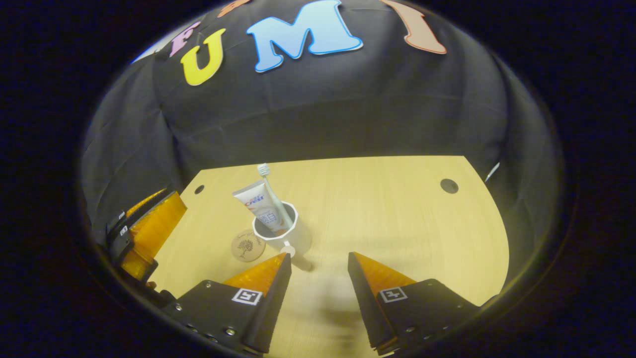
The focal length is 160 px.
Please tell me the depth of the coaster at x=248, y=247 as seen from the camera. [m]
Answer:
0.284
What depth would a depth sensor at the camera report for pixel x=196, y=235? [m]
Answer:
0.323
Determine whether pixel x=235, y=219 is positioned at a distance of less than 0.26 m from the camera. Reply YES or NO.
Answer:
NO
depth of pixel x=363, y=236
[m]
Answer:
0.270
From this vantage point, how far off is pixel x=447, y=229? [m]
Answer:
0.229
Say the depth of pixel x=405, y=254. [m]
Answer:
0.222
